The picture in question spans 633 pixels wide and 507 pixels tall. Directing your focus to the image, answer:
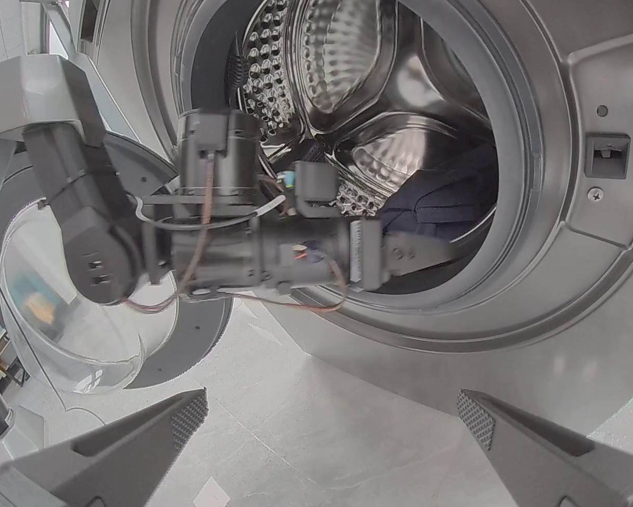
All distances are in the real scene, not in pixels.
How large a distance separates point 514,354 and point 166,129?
45.2cm

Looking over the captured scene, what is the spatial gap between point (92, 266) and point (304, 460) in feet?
1.709

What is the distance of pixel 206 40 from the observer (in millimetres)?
170

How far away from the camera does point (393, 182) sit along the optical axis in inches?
19.93

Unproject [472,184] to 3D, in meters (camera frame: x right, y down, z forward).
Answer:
(0.206, -0.092, 0.318)

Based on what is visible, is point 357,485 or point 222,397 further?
point 222,397

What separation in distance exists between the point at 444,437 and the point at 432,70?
0.587 meters

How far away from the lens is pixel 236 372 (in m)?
0.712

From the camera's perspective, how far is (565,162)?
96 millimetres

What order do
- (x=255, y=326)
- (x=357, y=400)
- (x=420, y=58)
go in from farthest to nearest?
(x=255, y=326) > (x=357, y=400) > (x=420, y=58)

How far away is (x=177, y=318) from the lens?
0.387 metres

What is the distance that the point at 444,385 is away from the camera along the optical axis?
12.84 inches

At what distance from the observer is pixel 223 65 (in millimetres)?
225

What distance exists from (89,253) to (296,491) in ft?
1.757

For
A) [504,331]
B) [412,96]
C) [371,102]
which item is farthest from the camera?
[371,102]

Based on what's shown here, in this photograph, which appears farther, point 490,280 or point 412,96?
point 412,96

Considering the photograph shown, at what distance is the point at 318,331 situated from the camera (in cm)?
46.1

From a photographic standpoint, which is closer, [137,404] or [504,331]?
[504,331]

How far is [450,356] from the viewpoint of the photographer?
0.265 metres

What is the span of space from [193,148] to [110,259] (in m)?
0.090

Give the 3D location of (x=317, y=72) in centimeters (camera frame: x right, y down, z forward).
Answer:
(-0.1, -33.7, 44.6)

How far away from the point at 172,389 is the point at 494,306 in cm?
93.3

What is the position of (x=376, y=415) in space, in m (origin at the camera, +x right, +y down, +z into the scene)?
(0.116, 0.318, 0.469)
